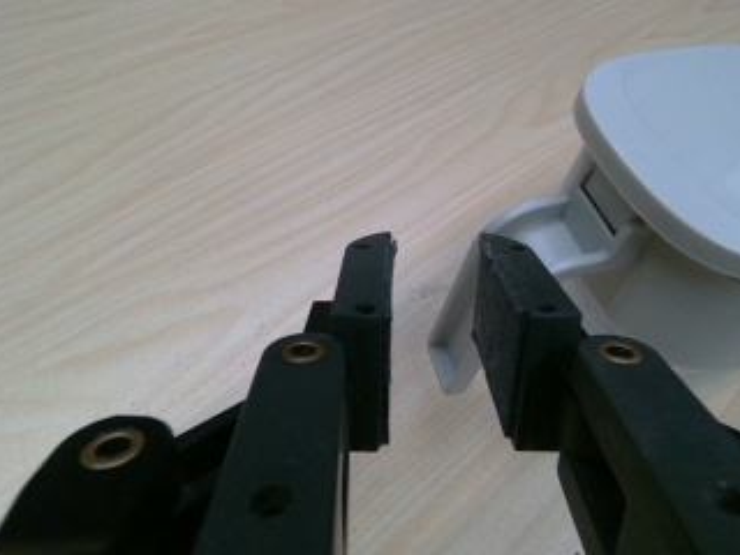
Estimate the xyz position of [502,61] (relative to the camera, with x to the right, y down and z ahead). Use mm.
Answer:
(89, -144, 329)

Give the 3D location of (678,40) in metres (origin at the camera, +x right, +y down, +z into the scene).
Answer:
(0.236, -0.181, 0.366)

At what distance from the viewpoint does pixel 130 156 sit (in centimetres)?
25.6

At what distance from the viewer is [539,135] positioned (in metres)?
0.287

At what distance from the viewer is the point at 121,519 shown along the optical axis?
5.2 cm

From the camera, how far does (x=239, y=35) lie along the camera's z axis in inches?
12.75

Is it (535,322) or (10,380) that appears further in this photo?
(10,380)

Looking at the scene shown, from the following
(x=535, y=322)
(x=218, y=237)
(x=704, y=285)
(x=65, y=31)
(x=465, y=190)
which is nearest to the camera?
(x=535, y=322)

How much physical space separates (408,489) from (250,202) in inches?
5.81

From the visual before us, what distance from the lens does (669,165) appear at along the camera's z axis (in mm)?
103

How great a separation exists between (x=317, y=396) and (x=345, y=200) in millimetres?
189

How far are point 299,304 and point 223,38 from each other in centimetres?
20.5

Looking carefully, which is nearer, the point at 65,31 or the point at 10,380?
the point at 10,380

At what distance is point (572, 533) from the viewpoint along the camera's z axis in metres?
0.165

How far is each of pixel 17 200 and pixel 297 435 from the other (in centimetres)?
23.7

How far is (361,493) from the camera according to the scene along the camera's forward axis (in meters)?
0.170

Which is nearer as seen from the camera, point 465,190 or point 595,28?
point 465,190

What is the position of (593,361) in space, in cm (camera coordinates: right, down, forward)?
(3.0, 1.1, 6.5)

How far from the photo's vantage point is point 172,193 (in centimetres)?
24.3

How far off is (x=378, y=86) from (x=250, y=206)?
0.390 ft

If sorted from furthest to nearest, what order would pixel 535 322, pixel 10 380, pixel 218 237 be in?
pixel 218 237 → pixel 10 380 → pixel 535 322

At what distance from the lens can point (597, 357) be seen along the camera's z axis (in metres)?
0.065

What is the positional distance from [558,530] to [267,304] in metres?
0.138
